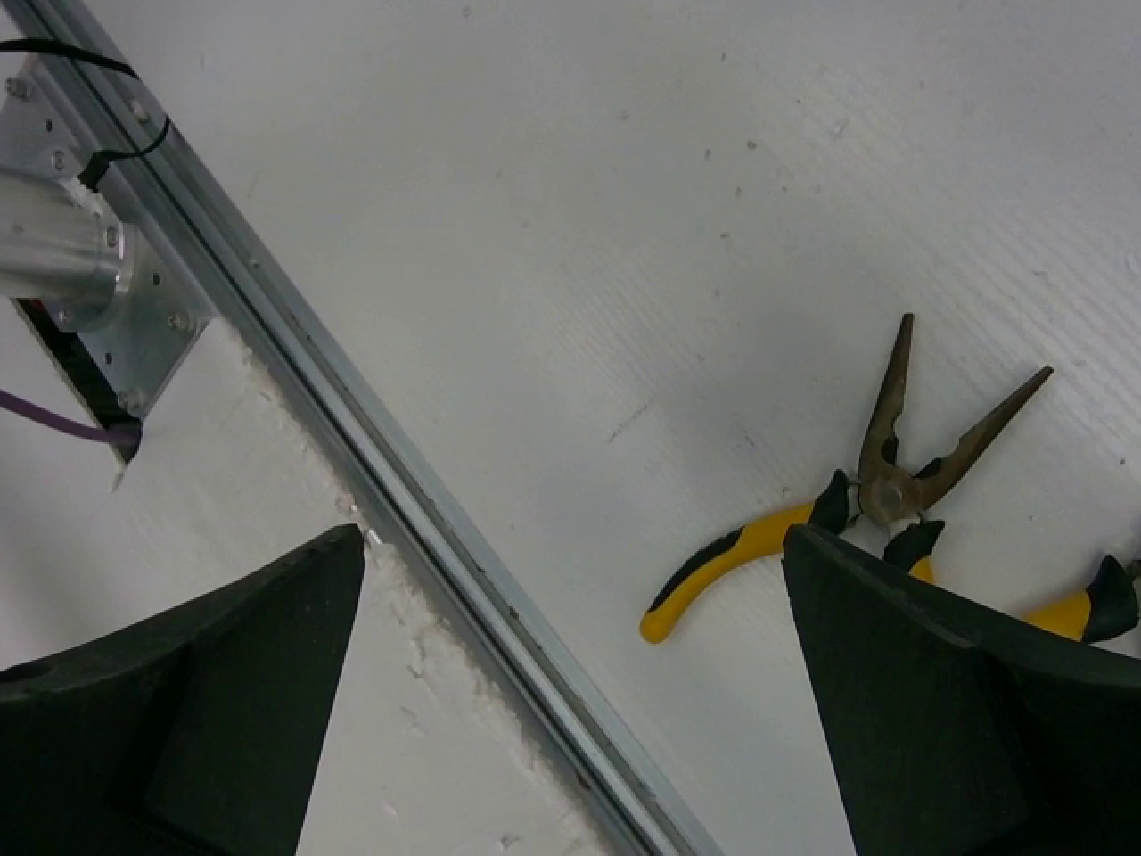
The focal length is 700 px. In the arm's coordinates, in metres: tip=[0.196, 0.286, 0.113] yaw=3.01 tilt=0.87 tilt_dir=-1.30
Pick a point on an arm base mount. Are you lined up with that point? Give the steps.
Arm base mount: at (90, 268)
Where the gripper would land if it went straight down: (712, 475)
Error right in the image ≈ -0.318 m
Error up in the image ≈ 0.099 m
Image right, in the arm's axes = (cos(yaw), sin(yaw)) = (cos(3.01), sin(3.01)) = (-0.991, 0.131)
Image up, in the arm's axes = (-sin(yaw), cos(yaw)) = (-0.131, -0.991)
Move = error right × image right + error up × image up = -0.318 × (-0.991, 0.131) + 0.099 × (-0.131, -0.991) = (0.302, -0.140) m
Target = tip + move = (0.196, 0.286) + (0.302, -0.140) = (0.498, 0.146) m
Length of the move = √(0.302² + (-0.140)²) = 0.333 m
Lined up (within 0.02 m)? 0.333 ≥ 0.02, so no
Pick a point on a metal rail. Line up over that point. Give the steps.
Metal rail: at (410, 482)
Where the gripper would land if it went straight down: (712, 475)
Error right in the image ≈ -0.140 m
Error up in the image ≈ -0.008 m
Image right, in the arm's axes = (cos(yaw), sin(yaw)) = (cos(3.01), sin(3.01)) = (-0.991, 0.131)
Image up, in the arm's axes = (-sin(yaw), cos(yaw)) = (-0.131, -0.991)
Move = error right × image right + error up × image up = -0.140 × (-0.991, 0.131) + (-0.008) × (-0.131, -0.991) = (0.140, -0.010) m
Target = tip + move = (0.196, 0.286) + (0.140, -0.010) = (0.336, 0.276) m
Length of the move = √(0.140² + (-0.010)²) = 0.140 m
Lined up to begin with (within 0.02 m)? 0.140 ≥ 0.02, so no
